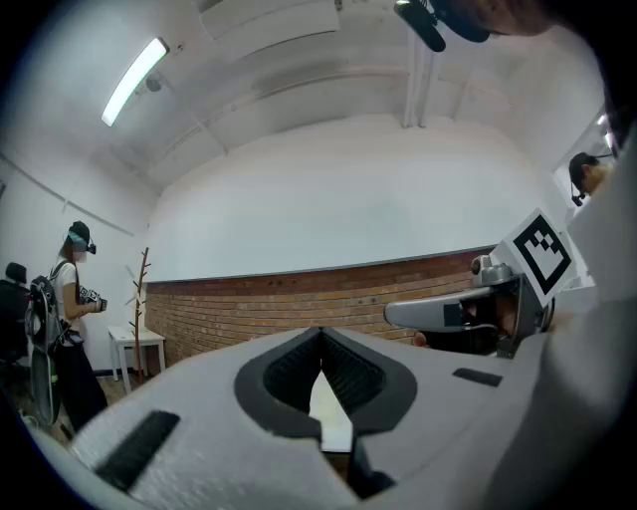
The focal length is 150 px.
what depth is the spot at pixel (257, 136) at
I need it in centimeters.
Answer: 151.9 cm
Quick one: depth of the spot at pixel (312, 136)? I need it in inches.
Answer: 51.0 in
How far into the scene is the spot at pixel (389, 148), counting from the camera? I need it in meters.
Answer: 1.051 m
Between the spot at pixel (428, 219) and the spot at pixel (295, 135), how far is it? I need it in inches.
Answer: 59.6 in
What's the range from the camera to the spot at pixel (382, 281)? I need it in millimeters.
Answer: 928 mm
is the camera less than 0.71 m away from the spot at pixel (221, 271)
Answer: no
